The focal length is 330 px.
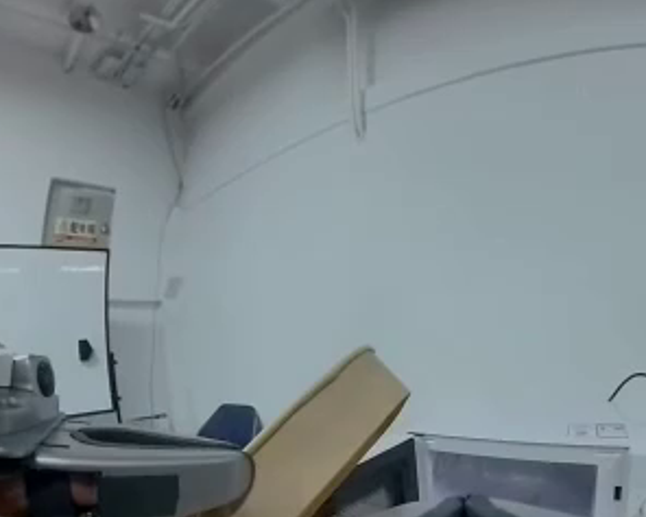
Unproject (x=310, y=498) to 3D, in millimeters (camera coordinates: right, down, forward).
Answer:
(-17, 133, 167)

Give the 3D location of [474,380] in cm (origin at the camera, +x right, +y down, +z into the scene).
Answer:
(45.2, 37.9, 90.2)

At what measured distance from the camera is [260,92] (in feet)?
6.76

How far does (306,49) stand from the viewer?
1.85 meters

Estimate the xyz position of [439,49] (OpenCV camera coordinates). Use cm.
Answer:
(39.3, -87.2, 123.6)

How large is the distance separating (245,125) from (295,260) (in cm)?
102.2

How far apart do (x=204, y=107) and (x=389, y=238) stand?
6.824 ft

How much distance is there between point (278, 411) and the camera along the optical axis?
154.1cm

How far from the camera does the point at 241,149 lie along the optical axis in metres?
2.07

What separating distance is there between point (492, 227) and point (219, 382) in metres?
1.69

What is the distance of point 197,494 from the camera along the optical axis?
14.2cm

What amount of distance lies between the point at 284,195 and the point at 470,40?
3.429 feet

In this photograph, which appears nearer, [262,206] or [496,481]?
[496,481]

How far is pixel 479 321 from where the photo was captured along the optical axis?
927mm

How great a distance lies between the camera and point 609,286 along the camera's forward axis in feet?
2.18

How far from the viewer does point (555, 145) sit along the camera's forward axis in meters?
0.85

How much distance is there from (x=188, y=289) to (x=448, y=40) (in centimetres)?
199.2

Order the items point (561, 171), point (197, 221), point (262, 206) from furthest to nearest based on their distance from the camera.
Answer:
point (197, 221) > point (262, 206) > point (561, 171)

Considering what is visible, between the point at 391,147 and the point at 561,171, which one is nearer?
the point at 561,171

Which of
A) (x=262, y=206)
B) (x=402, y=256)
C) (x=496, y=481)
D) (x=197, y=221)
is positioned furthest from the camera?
(x=197, y=221)

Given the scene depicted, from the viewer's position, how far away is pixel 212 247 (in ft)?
6.92

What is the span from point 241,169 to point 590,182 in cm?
177.1

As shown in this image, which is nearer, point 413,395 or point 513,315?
point 513,315
